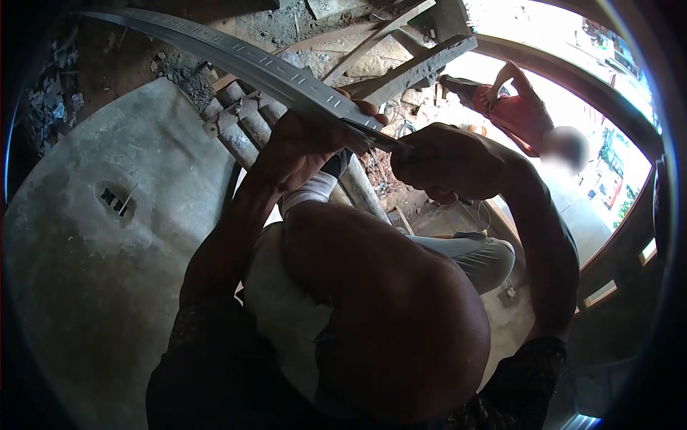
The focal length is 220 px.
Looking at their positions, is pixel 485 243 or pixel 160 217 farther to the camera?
pixel 160 217

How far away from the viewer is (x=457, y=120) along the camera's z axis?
2.16m

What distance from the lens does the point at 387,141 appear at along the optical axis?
212 millimetres

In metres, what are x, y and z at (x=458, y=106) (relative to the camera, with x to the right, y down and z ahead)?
(1.390, -1.185, 2.005)

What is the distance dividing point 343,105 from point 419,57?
437mm

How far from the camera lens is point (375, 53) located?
1.47 m

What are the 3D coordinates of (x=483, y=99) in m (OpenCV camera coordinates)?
(0.971, -0.731, 1.066)

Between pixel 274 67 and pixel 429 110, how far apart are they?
2258 mm

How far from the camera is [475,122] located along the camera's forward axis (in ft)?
7.19

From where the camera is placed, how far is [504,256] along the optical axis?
1.122 feet

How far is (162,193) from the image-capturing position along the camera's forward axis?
0.85 meters

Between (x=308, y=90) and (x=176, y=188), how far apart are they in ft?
3.68

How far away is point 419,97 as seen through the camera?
1.84 metres

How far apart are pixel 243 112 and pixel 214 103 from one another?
6.4 centimetres

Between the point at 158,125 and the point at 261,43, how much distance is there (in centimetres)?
94.7

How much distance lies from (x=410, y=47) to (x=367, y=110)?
586mm

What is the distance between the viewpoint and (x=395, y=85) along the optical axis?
45.8cm

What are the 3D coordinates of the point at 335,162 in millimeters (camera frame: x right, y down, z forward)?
(-1, -94, 426)

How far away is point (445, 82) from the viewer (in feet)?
4.49
